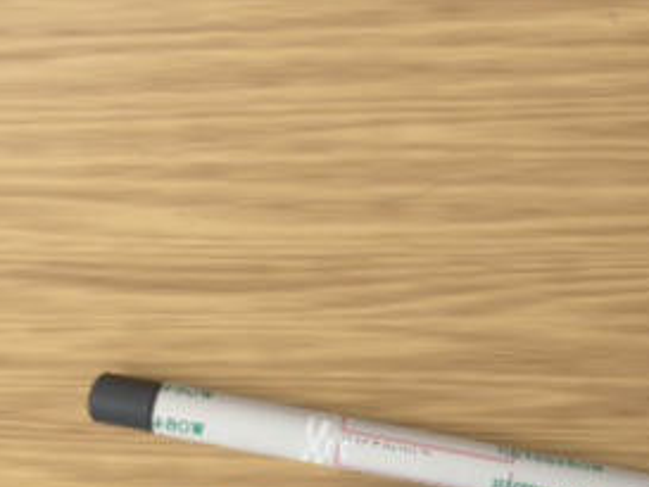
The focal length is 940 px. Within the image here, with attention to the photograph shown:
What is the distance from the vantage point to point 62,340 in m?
0.18

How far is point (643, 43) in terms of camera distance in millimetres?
141

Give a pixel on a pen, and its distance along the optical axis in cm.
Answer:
(386, 450), 16.8 cm

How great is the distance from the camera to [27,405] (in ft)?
0.62

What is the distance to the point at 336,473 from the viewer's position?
183 millimetres

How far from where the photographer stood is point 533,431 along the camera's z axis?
17.1cm

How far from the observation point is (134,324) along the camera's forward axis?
178 millimetres
